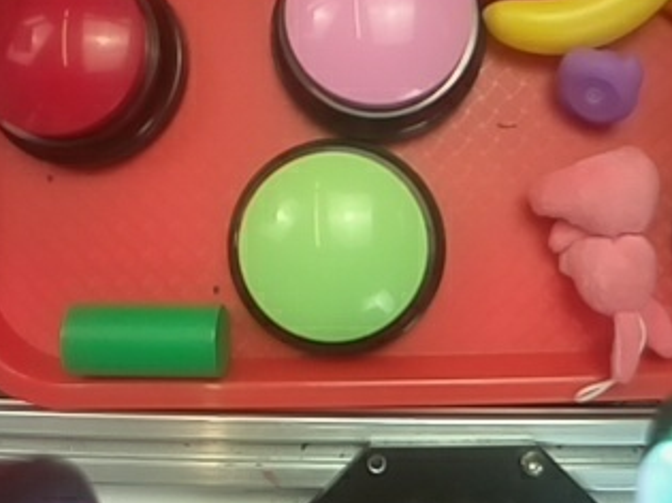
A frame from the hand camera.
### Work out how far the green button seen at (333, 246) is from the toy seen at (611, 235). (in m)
0.103 meters

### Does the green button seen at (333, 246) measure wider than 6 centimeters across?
Yes

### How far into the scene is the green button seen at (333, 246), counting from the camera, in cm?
25.9 centimeters

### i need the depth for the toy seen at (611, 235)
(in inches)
10.3 inches

